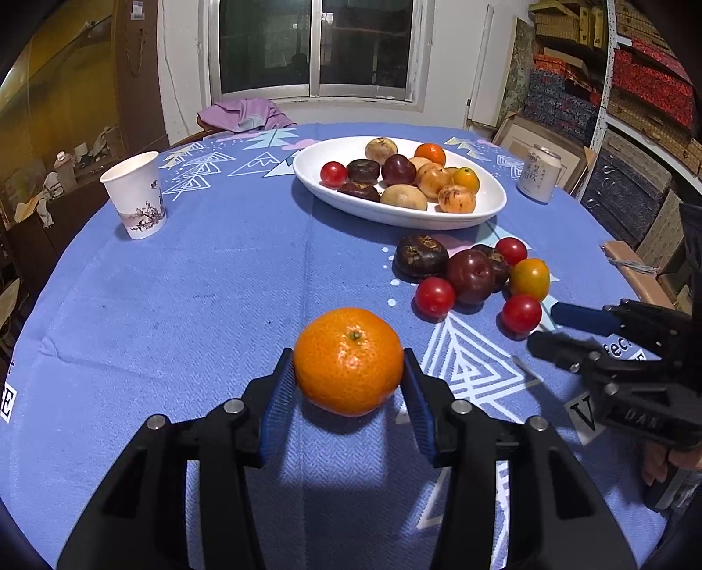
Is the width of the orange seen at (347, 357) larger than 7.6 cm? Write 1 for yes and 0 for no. 0
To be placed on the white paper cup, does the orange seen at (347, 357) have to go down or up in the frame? up
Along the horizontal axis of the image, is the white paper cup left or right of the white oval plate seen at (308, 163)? left
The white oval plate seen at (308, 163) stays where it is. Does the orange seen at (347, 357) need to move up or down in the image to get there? up
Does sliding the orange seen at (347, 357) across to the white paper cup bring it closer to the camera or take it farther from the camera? farther
